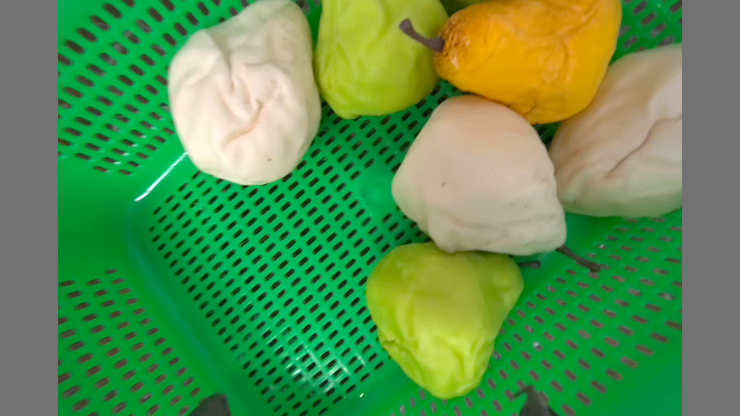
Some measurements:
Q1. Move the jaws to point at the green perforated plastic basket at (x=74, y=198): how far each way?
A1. 16.7 cm left and 2.3 cm up should do it.

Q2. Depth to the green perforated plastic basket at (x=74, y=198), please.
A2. Somewhere near 17.7 cm.

